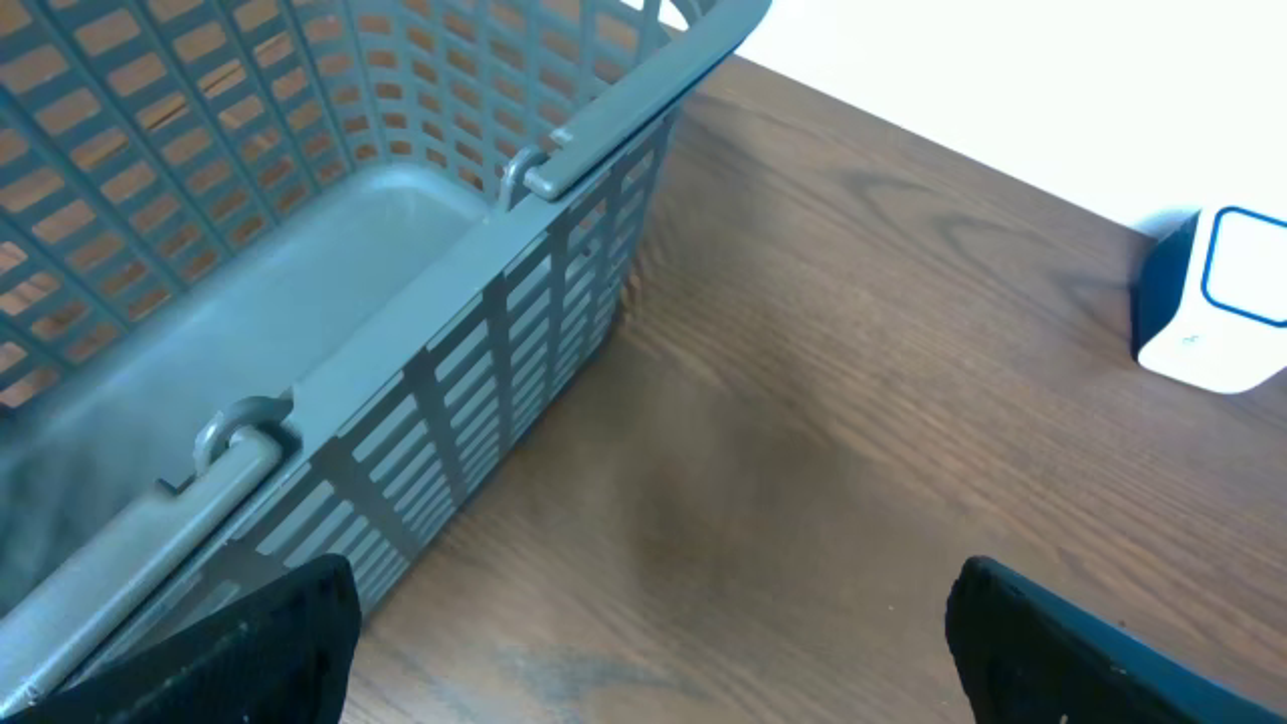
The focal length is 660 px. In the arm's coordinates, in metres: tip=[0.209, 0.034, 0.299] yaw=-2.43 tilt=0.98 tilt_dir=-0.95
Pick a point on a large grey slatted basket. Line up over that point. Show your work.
Large grey slatted basket: at (318, 330)
Where the gripper would land: (575, 694)
Error right in the picture ≈ -0.186 m
Error up in the picture ≈ 0.215 m
Picture right, in the arm's axes = (cos(yaw), sin(yaw)) = (cos(-2.43), sin(-2.43)) = (-0.757, -0.653)
Picture up, in the arm's axes = (-sin(yaw), cos(yaw)) = (0.653, -0.757)
Move = error right × picture right + error up × picture up = -0.186 × (-0.757, -0.653) + 0.215 × (0.653, -0.757) = (0.281, -0.041) m
New position = tip + move = (0.209, 0.034) + (0.281, -0.041) = (0.490, -0.007) m
Distance to move = √(0.281² + (-0.041)²) = 0.284 m
Lined up already (within 0.02 m)? 0.284 ≥ 0.02, so no
